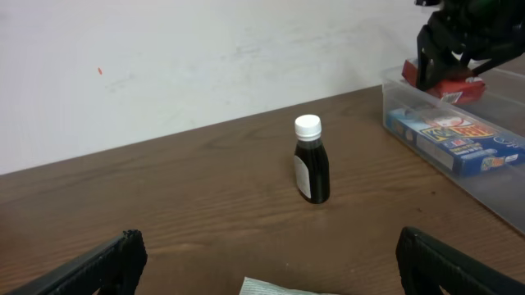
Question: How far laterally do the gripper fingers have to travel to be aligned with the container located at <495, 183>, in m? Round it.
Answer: 0.24 m to the right

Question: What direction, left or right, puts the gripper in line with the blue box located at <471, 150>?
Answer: right

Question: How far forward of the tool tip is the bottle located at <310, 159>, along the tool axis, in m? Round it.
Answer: 0.20 m

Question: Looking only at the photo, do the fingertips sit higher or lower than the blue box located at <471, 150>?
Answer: lower

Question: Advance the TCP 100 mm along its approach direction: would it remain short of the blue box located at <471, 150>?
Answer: yes

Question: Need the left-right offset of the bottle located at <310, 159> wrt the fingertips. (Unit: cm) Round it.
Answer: 5 cm to the right

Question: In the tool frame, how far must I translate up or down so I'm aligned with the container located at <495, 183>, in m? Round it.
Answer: 0.08 m down

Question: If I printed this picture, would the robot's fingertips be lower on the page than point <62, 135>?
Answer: yes

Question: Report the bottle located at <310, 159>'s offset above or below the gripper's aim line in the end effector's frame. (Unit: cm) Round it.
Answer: 8 cm down

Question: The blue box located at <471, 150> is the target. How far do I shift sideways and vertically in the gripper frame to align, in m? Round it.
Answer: 0.24 m to the right; 0.06 m down

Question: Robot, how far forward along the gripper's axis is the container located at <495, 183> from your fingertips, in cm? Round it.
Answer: 16 cm

